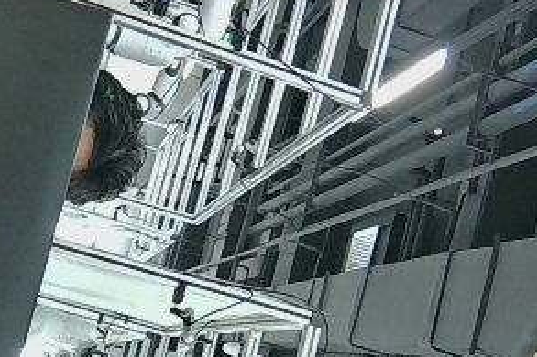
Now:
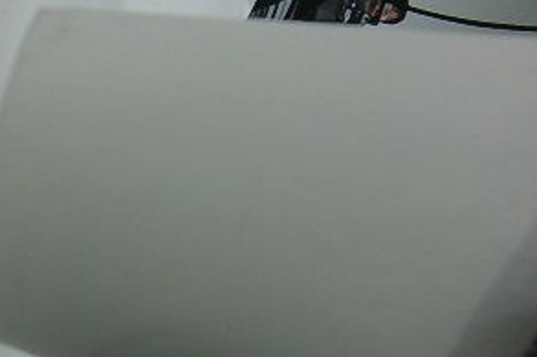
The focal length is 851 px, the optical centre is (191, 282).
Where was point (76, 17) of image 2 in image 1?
out of view
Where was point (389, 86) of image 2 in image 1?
out of view
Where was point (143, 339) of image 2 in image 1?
out of view
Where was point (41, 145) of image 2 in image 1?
out of view
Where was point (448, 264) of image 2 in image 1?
out of view
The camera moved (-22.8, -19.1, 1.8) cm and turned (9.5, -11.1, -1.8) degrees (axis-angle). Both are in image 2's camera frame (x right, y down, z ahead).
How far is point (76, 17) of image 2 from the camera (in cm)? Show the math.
Match in image 1: out of view, so can't triangulate
Estimated depth ≈ 13.5 cm
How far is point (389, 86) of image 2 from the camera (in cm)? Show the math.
Match in image 1: out of view, so can't triangulate
Estimated depth ≈ 10.9 cm
